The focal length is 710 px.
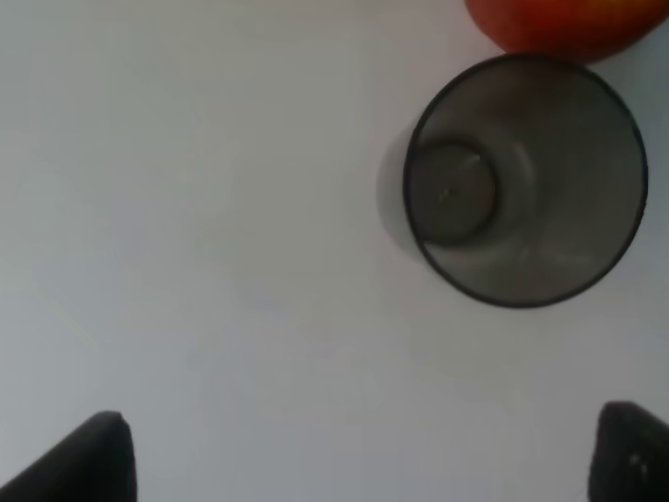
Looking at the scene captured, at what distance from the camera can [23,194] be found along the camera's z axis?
11.21 inches

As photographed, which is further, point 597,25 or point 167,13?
point 167,13

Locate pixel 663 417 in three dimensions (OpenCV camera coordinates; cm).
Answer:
(14.2, 7.2, 30.6)

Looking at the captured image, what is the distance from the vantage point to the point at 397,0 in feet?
0.946

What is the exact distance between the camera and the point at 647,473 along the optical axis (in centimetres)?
10.2

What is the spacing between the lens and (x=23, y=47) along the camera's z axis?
28.3 cm

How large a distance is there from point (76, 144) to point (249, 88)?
72 mm

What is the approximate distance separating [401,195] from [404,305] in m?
0.046

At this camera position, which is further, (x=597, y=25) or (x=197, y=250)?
(x=197, y=250)

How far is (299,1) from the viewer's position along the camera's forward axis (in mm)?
287

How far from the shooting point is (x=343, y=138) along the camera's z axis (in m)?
0.290

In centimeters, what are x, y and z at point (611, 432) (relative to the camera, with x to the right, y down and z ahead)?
(4.4, 2.9, 11.4)

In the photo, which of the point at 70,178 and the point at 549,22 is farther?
the point at 70,178

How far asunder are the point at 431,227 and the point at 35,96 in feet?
0.546

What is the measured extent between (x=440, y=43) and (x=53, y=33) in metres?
0.154

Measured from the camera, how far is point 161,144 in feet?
0.941

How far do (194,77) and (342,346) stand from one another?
12.4 centimetres

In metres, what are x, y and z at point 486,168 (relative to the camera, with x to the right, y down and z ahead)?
(0.063, -0.034, 0.293)

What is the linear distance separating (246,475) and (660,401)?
0.586 feet

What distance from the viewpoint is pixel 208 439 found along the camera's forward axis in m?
0.292

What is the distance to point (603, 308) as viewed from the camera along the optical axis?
301 millimetres
